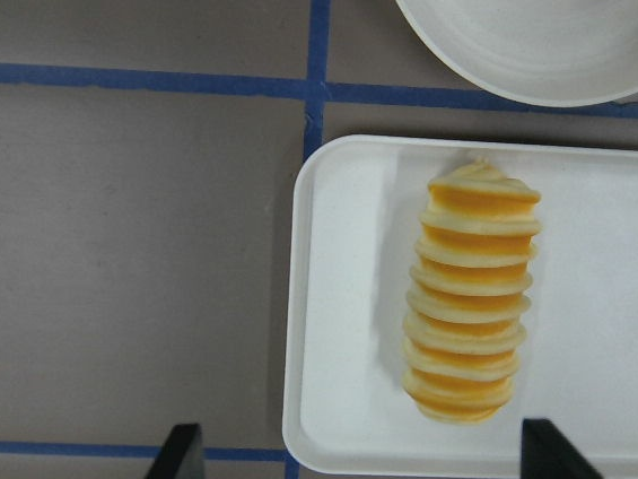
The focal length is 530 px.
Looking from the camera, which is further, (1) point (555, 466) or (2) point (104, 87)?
(2) point (104, 87)

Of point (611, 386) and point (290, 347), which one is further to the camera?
point (611, 386)

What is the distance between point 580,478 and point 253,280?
223 mm

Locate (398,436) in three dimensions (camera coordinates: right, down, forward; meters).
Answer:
(0.053, 0.132, 0.349)

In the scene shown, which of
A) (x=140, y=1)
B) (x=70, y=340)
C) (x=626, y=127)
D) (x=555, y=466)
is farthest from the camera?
(x=70, y=340)

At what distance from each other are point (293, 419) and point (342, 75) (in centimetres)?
21.4

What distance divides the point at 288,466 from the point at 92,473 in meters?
0.13

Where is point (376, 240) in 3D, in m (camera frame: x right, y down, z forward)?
(0.033, 0.000, 0.304)

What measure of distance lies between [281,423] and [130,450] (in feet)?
0.34

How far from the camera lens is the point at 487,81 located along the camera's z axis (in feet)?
0.83

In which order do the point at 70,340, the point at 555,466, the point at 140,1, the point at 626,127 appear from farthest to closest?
the point at 70,340 > the point at 626,127 > the point at 140,1 > the point at 555,466

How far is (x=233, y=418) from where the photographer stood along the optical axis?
1.126ft

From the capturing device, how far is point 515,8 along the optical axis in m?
0.26

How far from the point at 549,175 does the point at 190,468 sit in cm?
24.6

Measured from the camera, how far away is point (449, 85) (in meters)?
0.28

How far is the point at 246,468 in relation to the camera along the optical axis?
0.36 m

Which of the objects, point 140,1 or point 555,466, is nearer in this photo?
point 555,466

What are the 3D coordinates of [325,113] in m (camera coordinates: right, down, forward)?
(0.004, -0.067, 0.282)

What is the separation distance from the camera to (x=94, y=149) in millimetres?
285

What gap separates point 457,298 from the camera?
0.28 m

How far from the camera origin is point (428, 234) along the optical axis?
27.6 centimetres

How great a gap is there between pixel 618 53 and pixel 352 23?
0.14m

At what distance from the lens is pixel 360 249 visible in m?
0.30
